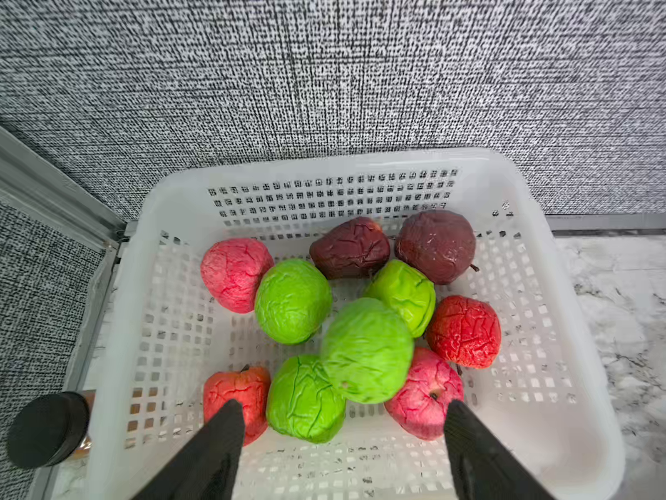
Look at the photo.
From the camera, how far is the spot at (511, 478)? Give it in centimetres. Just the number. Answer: 6.1
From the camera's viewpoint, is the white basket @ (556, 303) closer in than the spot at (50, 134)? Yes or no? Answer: yes
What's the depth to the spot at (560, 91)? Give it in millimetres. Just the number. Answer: 237
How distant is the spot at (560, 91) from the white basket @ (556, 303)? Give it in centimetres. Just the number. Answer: 16.8
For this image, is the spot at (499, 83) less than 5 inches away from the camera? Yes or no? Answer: no
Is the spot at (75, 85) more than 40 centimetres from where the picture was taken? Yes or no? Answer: no
